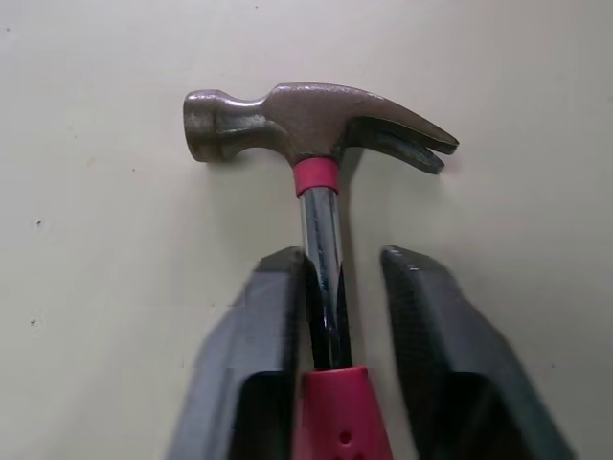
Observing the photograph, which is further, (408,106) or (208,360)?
(408,106)

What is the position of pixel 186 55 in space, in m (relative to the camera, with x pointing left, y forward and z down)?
(0.043, 0.134, -0.062)

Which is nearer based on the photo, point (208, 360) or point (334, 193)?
point (208, 360)

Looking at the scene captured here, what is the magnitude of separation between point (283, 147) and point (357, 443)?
74 millimetres

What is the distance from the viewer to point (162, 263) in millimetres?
110

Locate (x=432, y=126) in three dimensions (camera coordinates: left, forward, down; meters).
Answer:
(-0.034, 0.103, -0.028)

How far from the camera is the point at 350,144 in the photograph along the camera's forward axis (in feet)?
0.359

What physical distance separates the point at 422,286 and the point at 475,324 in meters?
0.013

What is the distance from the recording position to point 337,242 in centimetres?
9.6

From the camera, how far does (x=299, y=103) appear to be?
0.103 meters

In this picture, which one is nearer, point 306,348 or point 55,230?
point 306,348

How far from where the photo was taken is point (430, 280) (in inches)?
3.09

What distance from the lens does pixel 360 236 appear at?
0.111m

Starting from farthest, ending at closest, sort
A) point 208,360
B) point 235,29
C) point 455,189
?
point 235,29
point 455,189
point 208,360

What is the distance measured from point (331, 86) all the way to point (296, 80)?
2.9 centimetres

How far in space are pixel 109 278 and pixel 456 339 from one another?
0.094 meters

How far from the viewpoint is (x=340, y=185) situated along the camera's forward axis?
11.7cm

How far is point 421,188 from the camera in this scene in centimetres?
11.4

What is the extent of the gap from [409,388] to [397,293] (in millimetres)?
21

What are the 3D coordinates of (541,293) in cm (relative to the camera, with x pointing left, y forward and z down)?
(-6.2, 9.9, 1.7)

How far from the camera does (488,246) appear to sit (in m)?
0.106

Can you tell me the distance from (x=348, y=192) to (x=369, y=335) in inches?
1.69

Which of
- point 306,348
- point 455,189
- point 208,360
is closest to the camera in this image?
point 208,360
